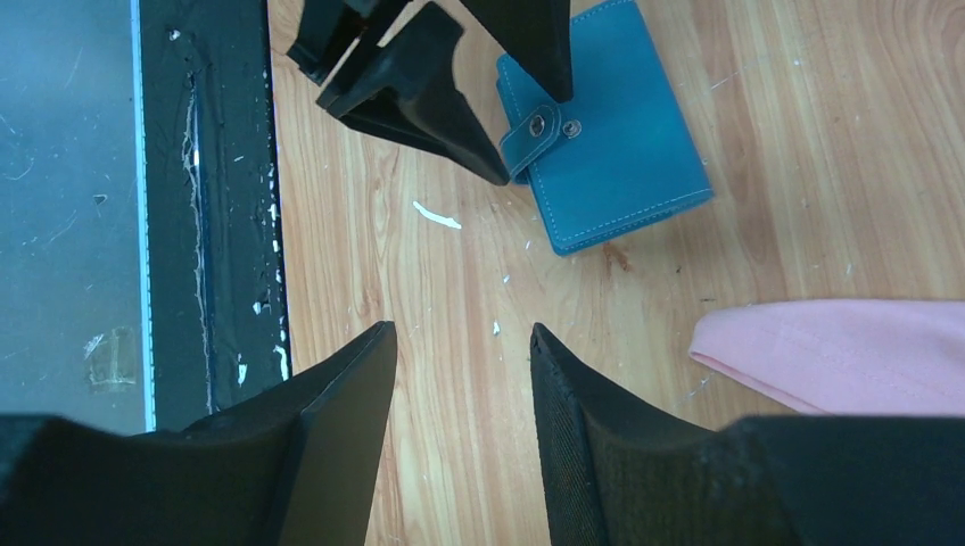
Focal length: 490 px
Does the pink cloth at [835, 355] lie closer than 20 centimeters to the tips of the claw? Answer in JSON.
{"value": true}
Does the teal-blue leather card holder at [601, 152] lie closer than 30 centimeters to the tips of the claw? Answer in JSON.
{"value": true}
